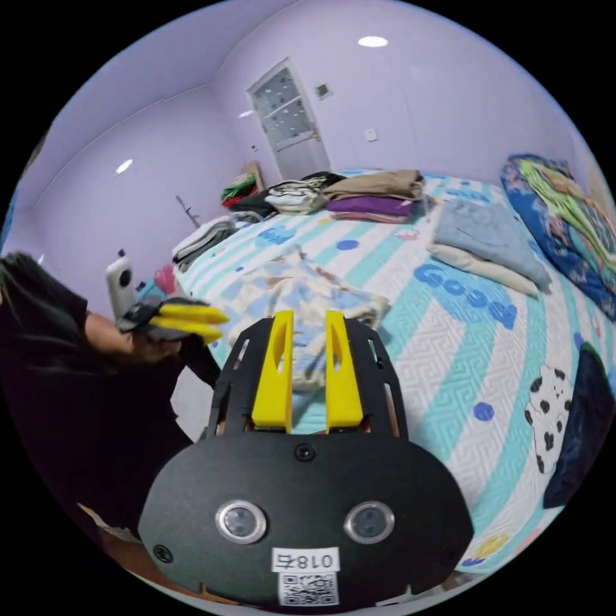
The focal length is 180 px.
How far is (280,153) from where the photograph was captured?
174.6cm

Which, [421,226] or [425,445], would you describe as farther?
[421,226]

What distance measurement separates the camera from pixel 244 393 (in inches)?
2.66

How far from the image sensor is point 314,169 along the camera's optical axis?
1.669 metres

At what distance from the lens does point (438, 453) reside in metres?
0.152

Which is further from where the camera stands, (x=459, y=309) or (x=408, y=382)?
(x=459, y=309)

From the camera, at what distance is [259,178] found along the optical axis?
2199 mm

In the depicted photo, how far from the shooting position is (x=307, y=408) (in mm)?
256

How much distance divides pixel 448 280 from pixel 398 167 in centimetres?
142.6

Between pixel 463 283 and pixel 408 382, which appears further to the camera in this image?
pixel 463 283

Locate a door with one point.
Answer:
(289, 122)

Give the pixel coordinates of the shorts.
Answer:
[301,295]

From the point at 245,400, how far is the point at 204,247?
3.434ft

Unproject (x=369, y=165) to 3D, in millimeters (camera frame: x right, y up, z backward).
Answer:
(545, 1335, -1252)

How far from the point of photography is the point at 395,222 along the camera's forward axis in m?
0.542

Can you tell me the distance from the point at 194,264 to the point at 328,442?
100.9 cm

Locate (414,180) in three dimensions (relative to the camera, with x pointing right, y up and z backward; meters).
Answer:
(0.396, 0.499, -0.501)

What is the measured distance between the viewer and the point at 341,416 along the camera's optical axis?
6.1cm

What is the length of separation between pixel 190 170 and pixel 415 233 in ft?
10.186
